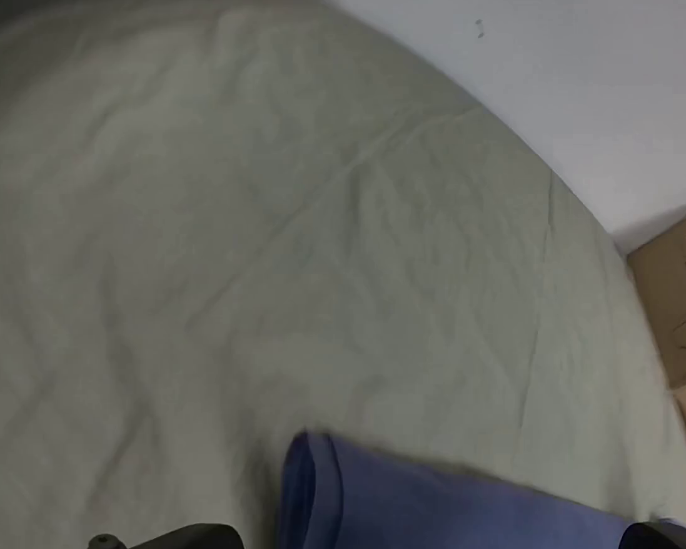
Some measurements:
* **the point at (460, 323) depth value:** 10.8 inches
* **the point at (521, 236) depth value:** 17.6 inches
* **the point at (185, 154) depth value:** 9.4 inches
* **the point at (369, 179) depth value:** 12.9 inches
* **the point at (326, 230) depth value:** 10.3 inches
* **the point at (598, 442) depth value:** 11.5 inches
